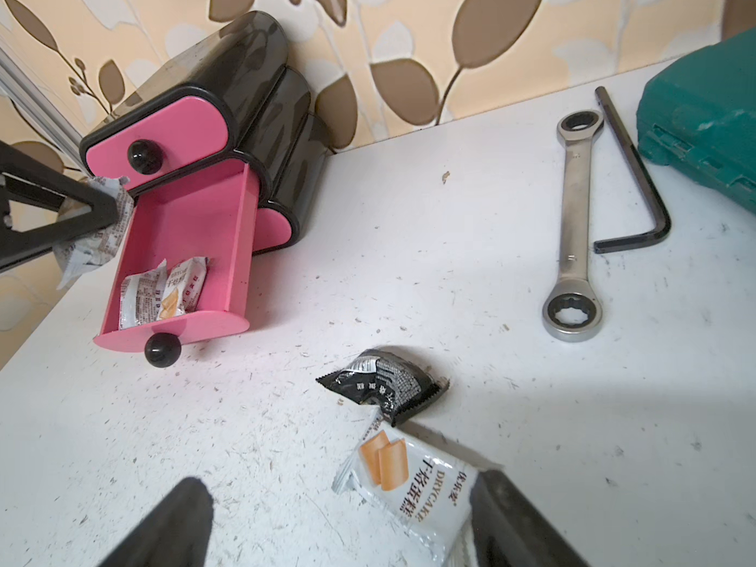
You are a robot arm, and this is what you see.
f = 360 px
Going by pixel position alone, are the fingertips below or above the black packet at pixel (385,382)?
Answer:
below
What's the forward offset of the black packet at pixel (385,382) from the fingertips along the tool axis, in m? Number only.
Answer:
0.128
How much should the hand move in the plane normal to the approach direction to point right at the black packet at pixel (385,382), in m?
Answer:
0.033 right, 0.069 down
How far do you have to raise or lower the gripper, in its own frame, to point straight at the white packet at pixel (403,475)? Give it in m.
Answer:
0.098 down
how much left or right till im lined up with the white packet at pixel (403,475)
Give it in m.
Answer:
0.040 right
